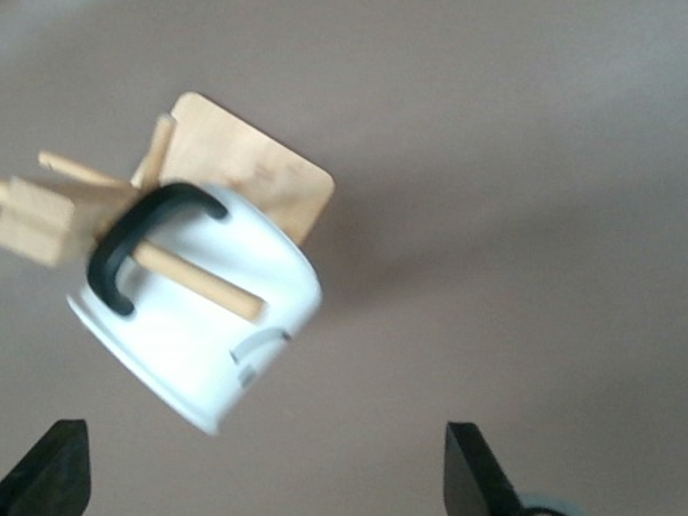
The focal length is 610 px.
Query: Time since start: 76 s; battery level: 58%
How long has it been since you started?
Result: 76 seconds
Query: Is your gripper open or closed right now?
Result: It's open.
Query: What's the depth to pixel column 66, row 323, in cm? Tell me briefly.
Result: Roughly 55.7 cm from the viewpoint.
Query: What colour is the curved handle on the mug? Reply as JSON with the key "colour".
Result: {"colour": "black"}
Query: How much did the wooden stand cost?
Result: I can't tell the stand's price from a photo.
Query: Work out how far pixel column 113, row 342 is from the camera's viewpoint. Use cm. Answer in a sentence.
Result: It's about 26.5 cm away.
